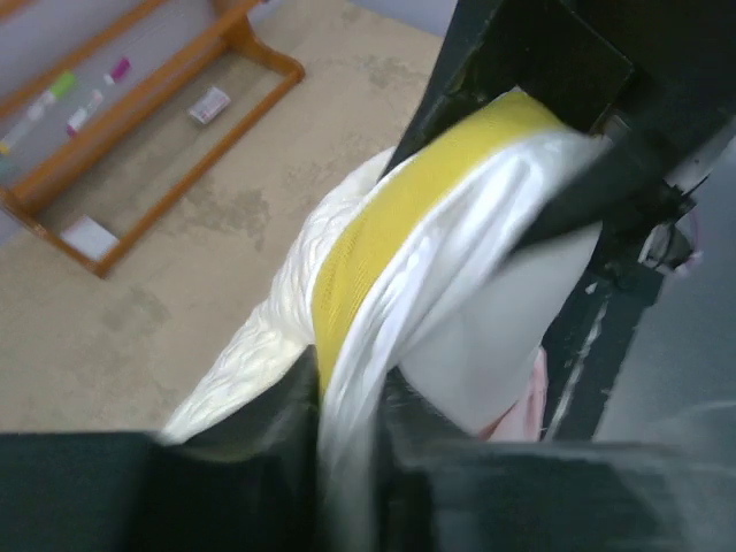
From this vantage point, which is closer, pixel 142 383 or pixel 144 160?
pixel 142 383

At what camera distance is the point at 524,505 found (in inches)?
1.22

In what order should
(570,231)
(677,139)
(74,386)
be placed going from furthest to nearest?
(74,386) > (570,231) > (677,139)

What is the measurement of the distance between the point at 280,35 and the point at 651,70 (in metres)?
0.903

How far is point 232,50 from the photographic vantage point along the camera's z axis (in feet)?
2.783

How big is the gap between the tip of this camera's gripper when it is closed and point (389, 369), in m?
0.033

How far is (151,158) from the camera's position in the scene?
2.422 feet

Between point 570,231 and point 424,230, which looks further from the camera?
point 570,231

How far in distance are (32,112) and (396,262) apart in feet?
2.187

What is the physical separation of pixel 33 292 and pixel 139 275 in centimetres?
14.8

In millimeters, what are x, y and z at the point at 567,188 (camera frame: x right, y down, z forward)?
(60, -29, 139)

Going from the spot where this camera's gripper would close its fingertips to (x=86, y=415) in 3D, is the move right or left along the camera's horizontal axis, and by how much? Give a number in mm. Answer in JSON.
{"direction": "left", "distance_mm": 353}

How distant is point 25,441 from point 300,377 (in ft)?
0.256

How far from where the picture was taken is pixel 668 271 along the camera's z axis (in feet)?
2.118

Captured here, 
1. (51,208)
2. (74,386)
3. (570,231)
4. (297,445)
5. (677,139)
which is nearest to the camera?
(297,445)

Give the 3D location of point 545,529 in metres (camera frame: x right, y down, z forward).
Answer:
(0.012, 0.017, 0.030)

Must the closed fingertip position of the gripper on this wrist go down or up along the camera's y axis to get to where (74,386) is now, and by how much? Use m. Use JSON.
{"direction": "down", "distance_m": 0.113}

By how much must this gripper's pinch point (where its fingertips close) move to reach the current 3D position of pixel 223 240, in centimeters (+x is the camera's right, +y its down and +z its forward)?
(-21.7, -8.3, 52.2)

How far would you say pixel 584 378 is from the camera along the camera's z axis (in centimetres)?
57.5

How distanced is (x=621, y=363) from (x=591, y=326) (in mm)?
60

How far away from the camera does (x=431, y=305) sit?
0.125 m

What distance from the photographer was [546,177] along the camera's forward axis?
0.452 feet

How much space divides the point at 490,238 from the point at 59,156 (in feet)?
1.961

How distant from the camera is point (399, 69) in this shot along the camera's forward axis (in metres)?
0.836

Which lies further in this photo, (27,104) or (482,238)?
(27,104)

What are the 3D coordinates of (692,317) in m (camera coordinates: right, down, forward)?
(0.444, 0.053, 0.615)

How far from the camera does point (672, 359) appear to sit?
58.8cm
